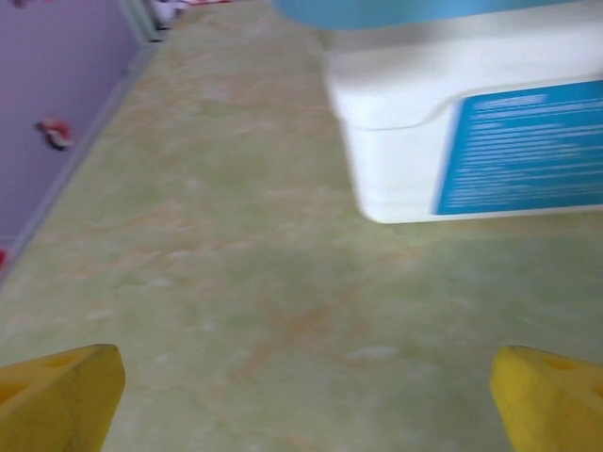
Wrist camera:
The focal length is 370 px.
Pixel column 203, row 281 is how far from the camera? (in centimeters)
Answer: The camera is 26.8 centimeters from pixel column 203, row 281.
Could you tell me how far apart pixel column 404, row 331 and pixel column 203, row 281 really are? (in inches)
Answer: Roughly 5.6 inches.
